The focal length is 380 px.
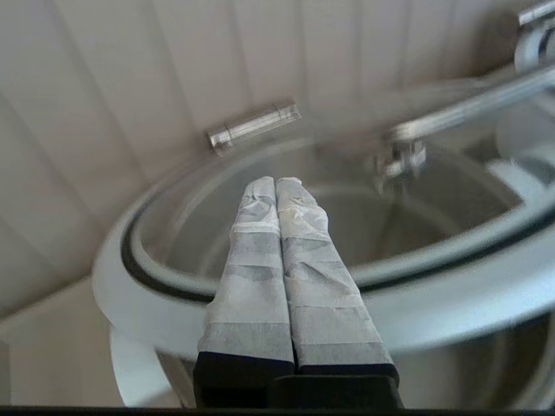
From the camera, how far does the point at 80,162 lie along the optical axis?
369 mm

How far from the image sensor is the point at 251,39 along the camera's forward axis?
377 mm

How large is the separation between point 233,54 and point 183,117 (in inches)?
3.27

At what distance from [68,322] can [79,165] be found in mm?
197

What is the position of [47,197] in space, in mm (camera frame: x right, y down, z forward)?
(-240, -11, 373)

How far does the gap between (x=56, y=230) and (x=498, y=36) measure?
1.959ft

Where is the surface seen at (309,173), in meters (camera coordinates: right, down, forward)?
(0.035, -0.039, 0.433)

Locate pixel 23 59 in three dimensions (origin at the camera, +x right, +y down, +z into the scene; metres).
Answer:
(-0.203, -0.119, 0.284)

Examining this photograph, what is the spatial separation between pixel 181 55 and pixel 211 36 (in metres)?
0.03

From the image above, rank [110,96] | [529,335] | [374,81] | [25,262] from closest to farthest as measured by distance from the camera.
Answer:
[529,335]
[110,96]
[25,262]
[374,81]

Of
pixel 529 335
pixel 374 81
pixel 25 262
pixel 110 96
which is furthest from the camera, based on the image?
pixel 374 81

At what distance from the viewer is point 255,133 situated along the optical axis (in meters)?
0.43

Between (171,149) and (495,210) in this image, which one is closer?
(495,210)

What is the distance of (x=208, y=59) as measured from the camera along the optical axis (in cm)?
36.8

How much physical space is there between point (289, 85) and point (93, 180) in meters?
0.24

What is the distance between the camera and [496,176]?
33.3 centimetres

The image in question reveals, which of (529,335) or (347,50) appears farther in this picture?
(347,50)

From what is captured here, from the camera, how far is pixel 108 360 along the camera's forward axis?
0.39 m

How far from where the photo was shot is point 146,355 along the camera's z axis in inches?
11.59

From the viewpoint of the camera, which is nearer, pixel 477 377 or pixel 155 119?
pixel 477 377

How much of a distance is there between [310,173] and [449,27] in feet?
0.85

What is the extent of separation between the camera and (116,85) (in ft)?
1.11

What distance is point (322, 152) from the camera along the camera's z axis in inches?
16.44
